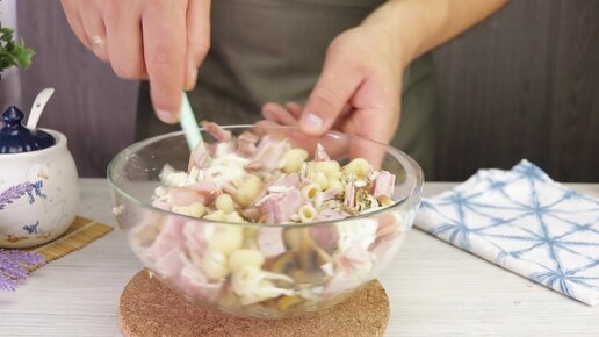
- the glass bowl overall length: 0.200 metres
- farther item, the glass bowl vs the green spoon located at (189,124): the green spoon
